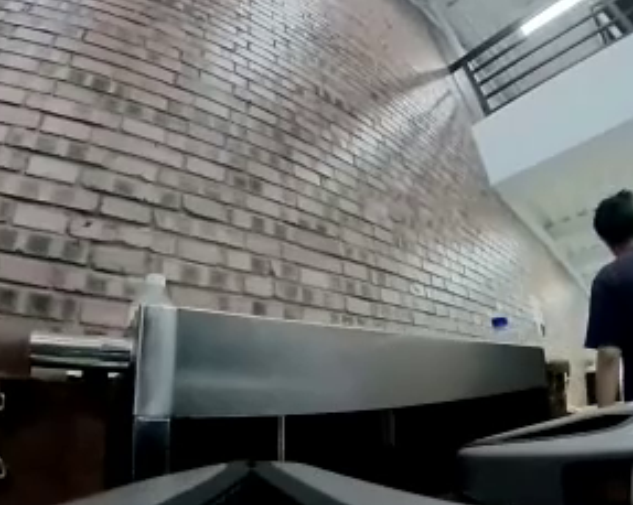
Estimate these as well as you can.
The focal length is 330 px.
Q1. Could you check if the spot at pixel [552, 345] is closer to the camera than 4 m?
A) No B) Yes
A1. B

Q2. What is the depth value of the spot at pixel [267, 164]?
A) 3.973 m B) 1.023 m C) 0.519 m D) 2.016 m
A2. B

Q3. The spot at pixel [455, 89] — depth?
A) 3.111 m B) 6.704 m
A3. A

Q4. Tell me the distance from the viewpoint to the spot at pixel [159, 184].
A) 3.630 m B) 1.269 m C) 2.146 m D) 0.750 m
A4. D

Q5. Measure the spot at pixel [126, 395] to the spot at pixel [442, 219], straight line.
A) 1.764 m B) 0.523 m C) 0.960 m D) 3.240 m
A5. A

Q6. From the camera's point of view, which is nearer: the spot at pixel [91, 283] or the spot at pixel [442, 219]?
A) the spot at pixel [91, 283] B) the spot at pixel [442, 219]
A6. A

